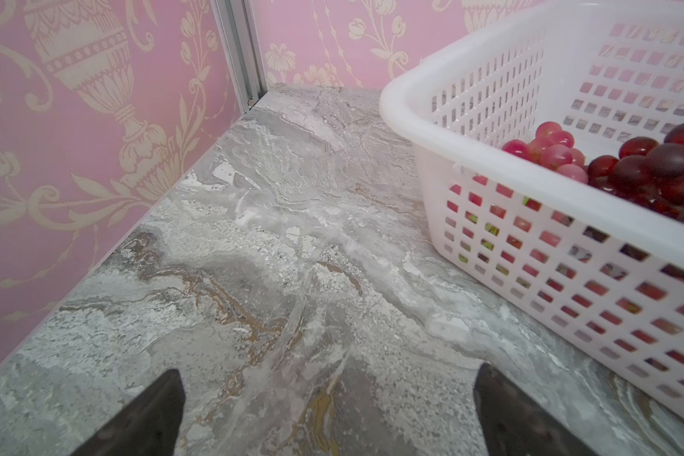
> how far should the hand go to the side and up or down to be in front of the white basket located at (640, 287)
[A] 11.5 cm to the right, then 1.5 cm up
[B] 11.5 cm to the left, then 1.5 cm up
A
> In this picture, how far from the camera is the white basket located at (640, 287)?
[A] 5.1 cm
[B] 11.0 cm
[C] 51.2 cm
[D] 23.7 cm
B
